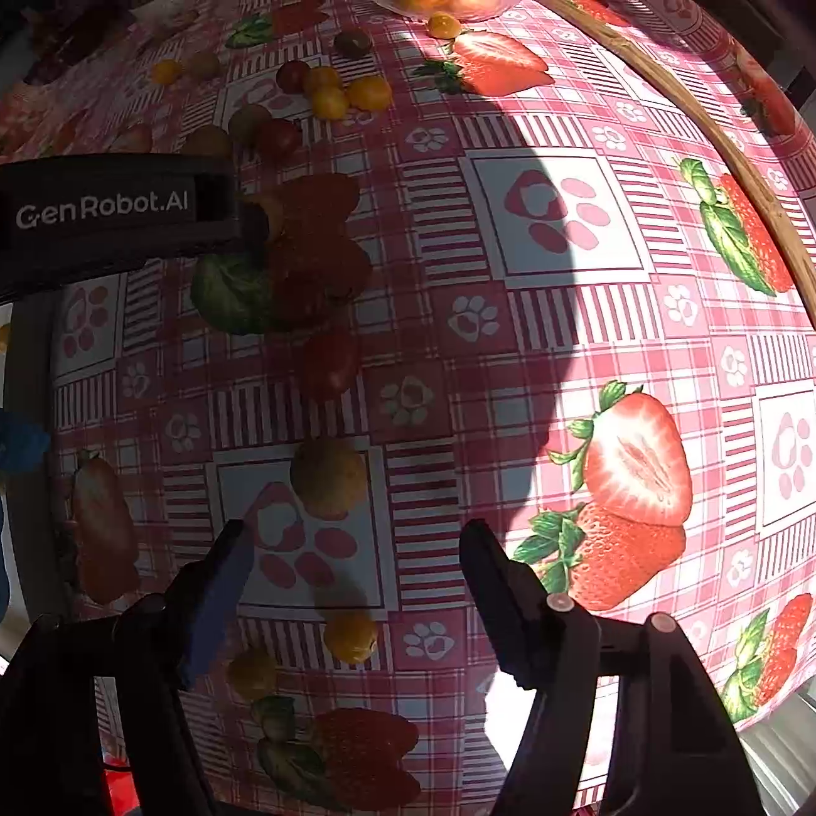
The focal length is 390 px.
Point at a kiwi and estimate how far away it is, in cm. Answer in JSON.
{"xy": [329, 479], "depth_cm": 12.3}
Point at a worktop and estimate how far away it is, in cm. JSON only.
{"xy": [553, 208], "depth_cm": 12.7}
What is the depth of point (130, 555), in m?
0.164
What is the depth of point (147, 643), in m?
0.061
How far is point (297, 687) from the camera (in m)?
0.143
